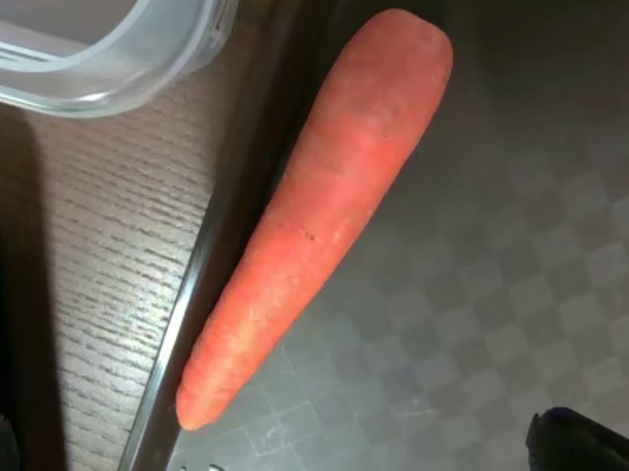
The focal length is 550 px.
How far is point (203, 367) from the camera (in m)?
0.17
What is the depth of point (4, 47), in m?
0.17
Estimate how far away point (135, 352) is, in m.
0.19
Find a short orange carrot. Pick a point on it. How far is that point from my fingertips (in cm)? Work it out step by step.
Where the fingertips would meet: at (269, 440), depth ≈ 9.5 cm
Short orange carrot: at (383, 87), depth ≈ 13.5 cm
Ahead = object depth - fingertip depth = 13.5 - 9.5 = 4.0 cm
Right of the fingertips ≈ 2.8 cm
Down from the fingertips ≈ -7.3 cm
Total distance = √(ahead² + right² + down²) = √(4.0² + 2.8² + (-7.3)²) = 8.8 cm
